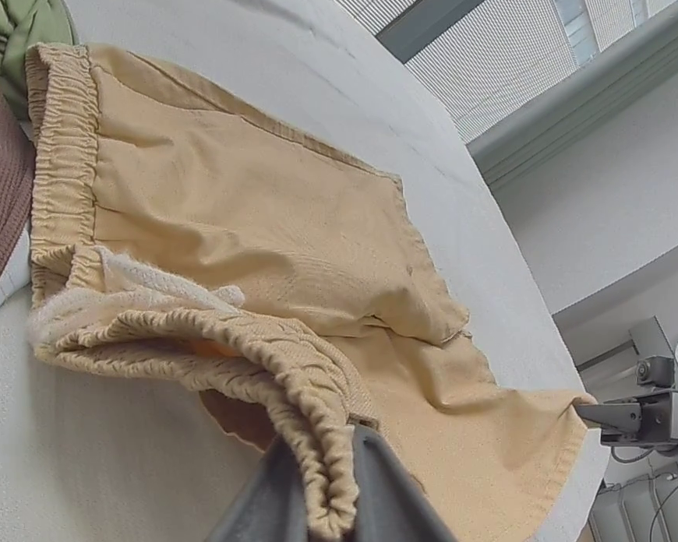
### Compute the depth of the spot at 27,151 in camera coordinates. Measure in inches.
6.3 in

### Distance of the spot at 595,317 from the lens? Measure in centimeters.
227.2 cm

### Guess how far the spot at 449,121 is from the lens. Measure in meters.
1.482 m

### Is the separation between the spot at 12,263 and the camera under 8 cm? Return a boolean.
false

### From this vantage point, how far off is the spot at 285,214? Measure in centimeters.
29.9 cm

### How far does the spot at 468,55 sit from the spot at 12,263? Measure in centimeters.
176.0 cm

